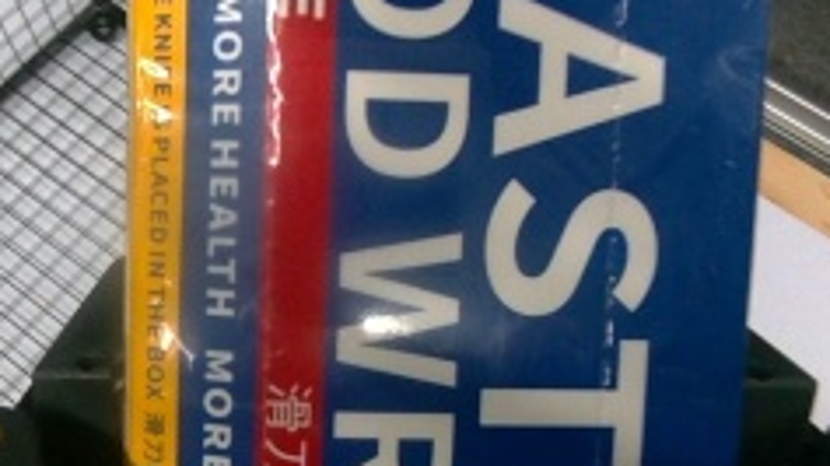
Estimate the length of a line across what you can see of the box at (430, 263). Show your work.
Physical span ~ 4.5 cm
Edge pixels: (131, 262), (748, 266)
Span in the image = sqrt((748 - 131)**2 + (266 - 262)**2) = 617 px
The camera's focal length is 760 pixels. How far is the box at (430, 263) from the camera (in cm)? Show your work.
Distance = focal length * physical span / span in the image = 760 * 4.5 / 617 = 5.5 cm
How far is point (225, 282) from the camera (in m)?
0.06
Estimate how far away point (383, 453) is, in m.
0.06
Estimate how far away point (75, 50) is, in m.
0.39
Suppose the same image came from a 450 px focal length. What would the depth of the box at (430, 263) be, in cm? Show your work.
Distance = focal length * physical span / span in the image = 450 * 4.5 / 617 = 3.3 cm
